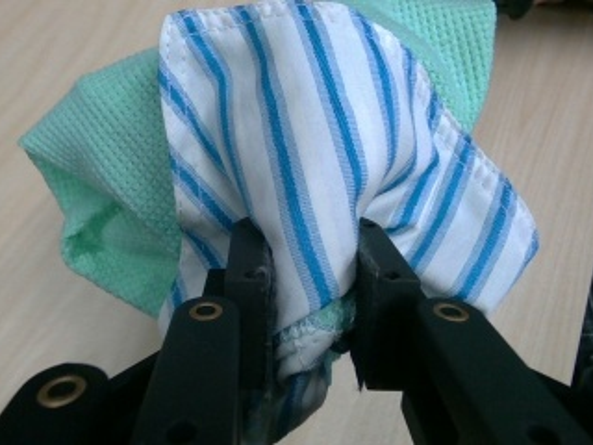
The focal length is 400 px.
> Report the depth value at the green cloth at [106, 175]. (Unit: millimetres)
106 millimetres or so.
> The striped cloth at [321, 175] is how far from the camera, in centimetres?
I'd estimate 8.4 centimetres.
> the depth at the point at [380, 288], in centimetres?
I'd say 7.6 centimetres.
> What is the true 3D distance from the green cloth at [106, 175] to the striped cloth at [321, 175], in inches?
2.4 inches
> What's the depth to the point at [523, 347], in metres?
Depth: 0.232 metres.
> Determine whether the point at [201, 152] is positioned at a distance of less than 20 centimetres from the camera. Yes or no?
yes
